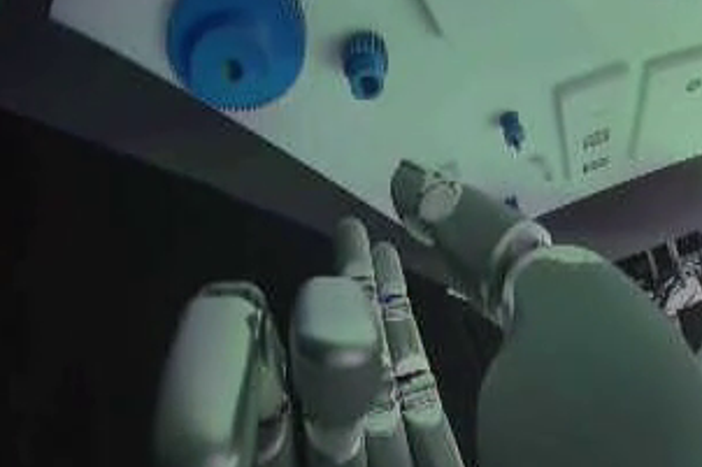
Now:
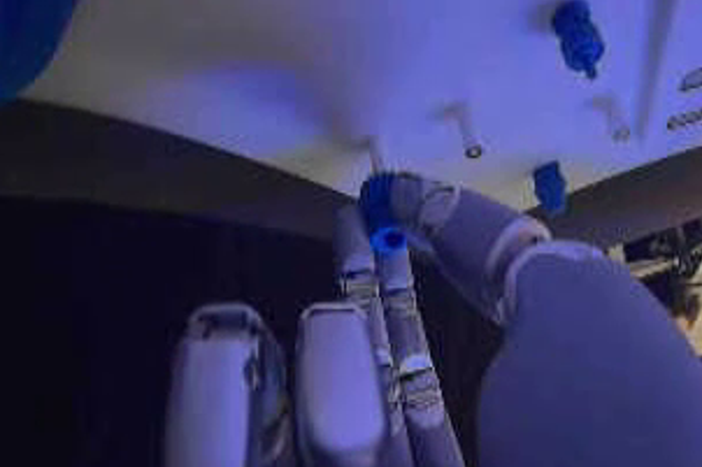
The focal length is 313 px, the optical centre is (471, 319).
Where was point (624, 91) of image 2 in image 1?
[549, 152]
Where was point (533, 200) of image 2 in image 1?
hidden
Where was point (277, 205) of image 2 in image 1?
[333, 216]
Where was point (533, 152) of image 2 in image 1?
[497, 186]
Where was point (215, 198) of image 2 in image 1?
[297, 204]
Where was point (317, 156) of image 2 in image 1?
[371, 186]
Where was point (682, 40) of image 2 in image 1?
[574, 121]
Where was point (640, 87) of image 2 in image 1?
[558, 148]
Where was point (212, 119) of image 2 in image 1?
[323, 157]
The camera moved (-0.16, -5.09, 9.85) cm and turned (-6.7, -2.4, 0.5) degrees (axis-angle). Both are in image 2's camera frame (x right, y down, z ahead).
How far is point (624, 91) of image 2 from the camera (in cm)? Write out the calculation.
Match in image 1: (549, 152)
Lens distortion: too large to triangulate
Depth ≈ 12.8 cm
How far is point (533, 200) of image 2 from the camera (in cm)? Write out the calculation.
Match in image 1: hidden, so can't triangulate
Depth ≈ 24.2 cm
